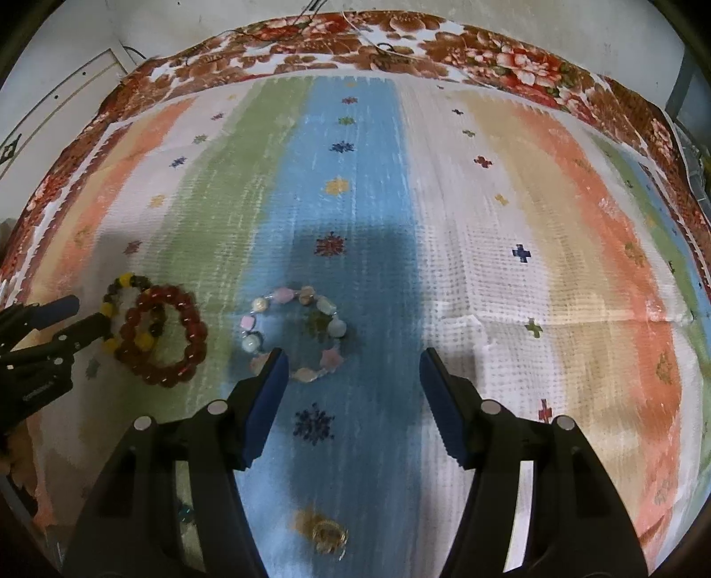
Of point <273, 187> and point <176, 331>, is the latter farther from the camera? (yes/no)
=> No.
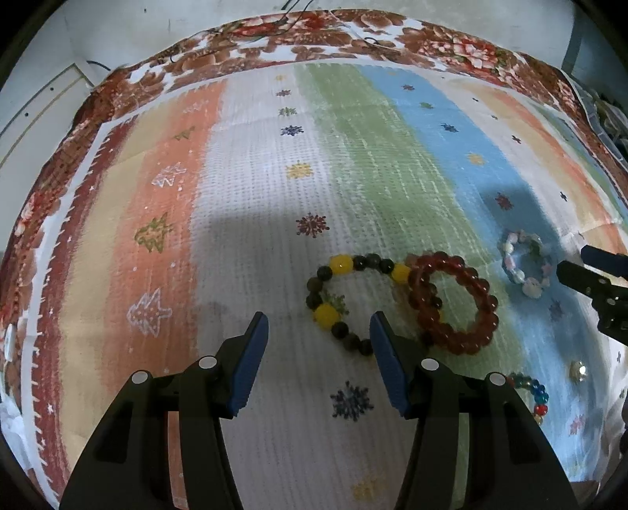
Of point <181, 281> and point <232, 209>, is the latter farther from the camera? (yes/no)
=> Yes.
